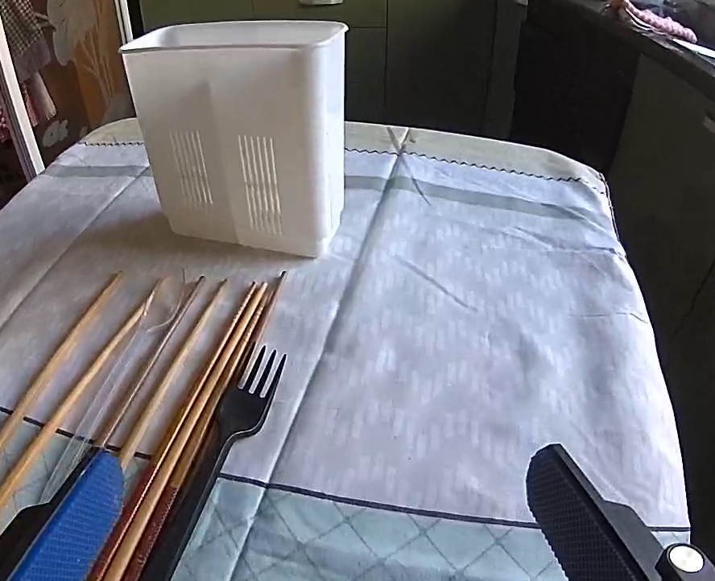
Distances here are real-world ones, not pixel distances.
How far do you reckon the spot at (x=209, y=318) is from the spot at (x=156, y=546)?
15.3 centimeters
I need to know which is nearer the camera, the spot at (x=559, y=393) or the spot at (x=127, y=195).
The spot at (x=559, y=393)
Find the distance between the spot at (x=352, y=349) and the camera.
29.3 centimeters
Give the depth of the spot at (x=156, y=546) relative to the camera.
19.7 centimeters
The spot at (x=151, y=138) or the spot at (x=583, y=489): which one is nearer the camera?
The spot at (x=583, y=489)
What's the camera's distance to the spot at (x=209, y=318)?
31.0 centimeters
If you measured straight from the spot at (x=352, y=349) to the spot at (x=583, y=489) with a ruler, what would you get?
21.0 centimeters
